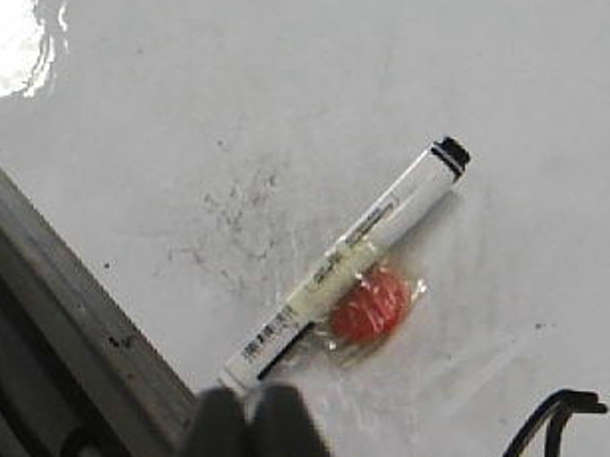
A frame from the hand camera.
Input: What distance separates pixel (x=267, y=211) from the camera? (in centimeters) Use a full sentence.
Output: Measured from the camera, pixel (x=267, y=211) is 40 centimeters away.
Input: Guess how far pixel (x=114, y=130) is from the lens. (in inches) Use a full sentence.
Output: From the lens, pixel (x=114, y=130) is about 18 inches away.
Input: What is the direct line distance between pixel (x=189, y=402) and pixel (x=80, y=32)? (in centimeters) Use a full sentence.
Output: A straight line from pixel (x=189, y=402) to pixel (x=80, y=32) would be 24 centimeters long.
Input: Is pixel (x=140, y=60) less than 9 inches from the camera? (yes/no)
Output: No.
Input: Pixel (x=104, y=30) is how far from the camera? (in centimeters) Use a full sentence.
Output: In this image, the depth of pixel (x=104, y=30) is roughly 51 centimeters.
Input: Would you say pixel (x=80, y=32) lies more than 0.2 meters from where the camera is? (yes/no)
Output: Yes.
